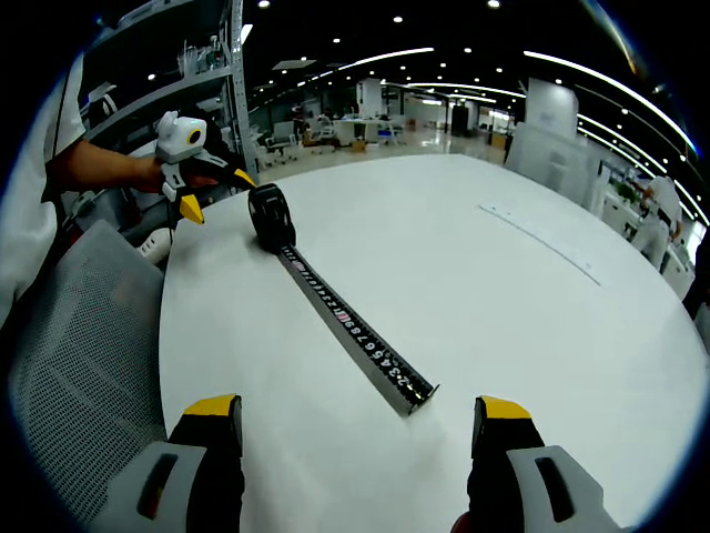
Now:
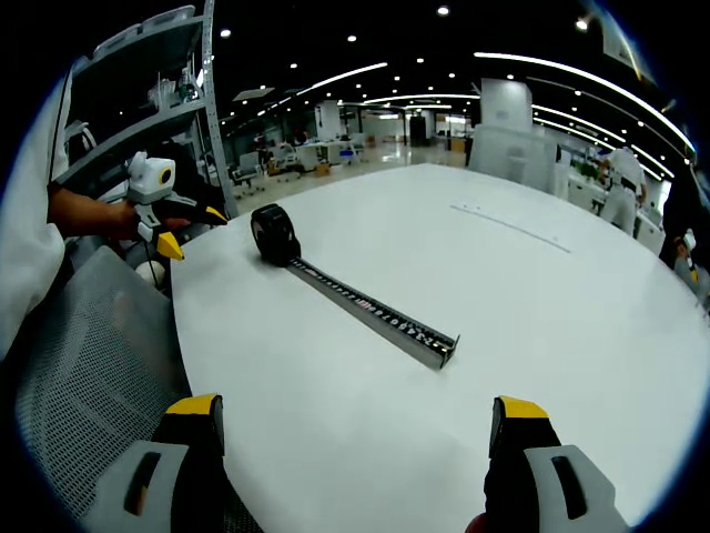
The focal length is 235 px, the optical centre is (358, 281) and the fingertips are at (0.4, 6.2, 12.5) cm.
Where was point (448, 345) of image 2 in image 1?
[424, 390]
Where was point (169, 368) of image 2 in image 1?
[149, 345]
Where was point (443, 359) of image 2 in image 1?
[412, 407]
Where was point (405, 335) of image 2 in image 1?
[377, 368]
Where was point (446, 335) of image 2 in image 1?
[424, 379]
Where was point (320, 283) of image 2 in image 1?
[304, 281]
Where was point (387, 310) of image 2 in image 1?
[366, 329]
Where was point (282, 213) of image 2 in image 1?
[278, 196]
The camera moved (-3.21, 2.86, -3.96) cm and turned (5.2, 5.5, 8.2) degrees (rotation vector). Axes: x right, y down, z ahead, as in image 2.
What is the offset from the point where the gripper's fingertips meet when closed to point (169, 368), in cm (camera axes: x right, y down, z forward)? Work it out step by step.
Match in image 1: (149, 345)
Lens distortion: too large to triangulate
Depth ~ 19.7 cm
Right of the camera ~ -22.4 cm
Down from the camera ~ 10.2 cm
Offset = (right, down, depth) - fingertips = (-22.4, 10.2, 19.7) - (0.4, 6.2, 12.5) = (-22.8, 4.0, 7.2) cm
Between the fingers? no
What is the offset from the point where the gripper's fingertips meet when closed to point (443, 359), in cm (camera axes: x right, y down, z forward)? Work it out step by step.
Match in image 1: (412, 407)
Lens distortion: too large to triangulate
Depth ~ 17.2 cm
Right of the camera ~ 6.7 cm
Down from the camera ~ 6.2 cm
Offset = (right, down, depth) - fingertips = (6.7, 6.2, 17.2) - (0.4, 6.2, 12.5) = (6.3, 0.0, 4.7) cm
Between the fingers? no
